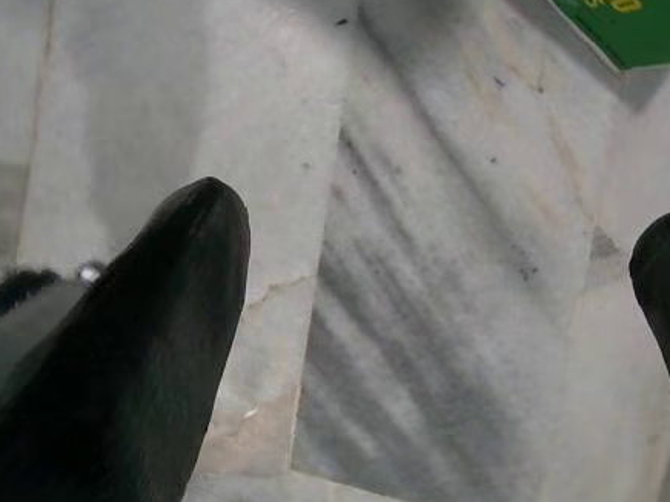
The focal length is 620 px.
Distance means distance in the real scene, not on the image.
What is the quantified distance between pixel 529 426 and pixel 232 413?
35.0 centimetres

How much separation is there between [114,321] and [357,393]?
659 mm

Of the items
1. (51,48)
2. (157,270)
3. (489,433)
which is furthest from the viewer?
(489,433)

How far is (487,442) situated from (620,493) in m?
0.20

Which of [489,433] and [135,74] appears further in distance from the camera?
[489,433]

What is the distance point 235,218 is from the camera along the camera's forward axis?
0.10 meters

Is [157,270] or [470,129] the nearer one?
[157,270]

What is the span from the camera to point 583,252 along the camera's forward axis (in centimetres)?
72.4

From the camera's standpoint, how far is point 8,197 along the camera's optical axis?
24.35 inches

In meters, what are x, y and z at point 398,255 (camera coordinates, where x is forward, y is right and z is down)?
(0.689, 0.071, 0.005)

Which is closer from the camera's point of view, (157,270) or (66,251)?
(157,270)

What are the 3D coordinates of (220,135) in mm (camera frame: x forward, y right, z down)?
(638, -116, -118)

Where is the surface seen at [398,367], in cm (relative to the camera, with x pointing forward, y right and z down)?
(71.0, 7.2, 13.1)

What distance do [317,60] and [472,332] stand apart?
1.150 ft

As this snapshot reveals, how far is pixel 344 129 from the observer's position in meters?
0.66

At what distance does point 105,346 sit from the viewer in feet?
0.21

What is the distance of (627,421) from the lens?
772mm

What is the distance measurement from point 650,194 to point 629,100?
0.386 ft

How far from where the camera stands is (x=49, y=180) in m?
0.62

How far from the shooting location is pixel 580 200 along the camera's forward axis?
28.04 inches

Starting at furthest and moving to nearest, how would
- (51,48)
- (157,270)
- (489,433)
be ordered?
(489,433)
(51,48)
(157,270)

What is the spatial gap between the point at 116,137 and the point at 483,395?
0.49 m

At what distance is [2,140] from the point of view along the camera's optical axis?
609 mm
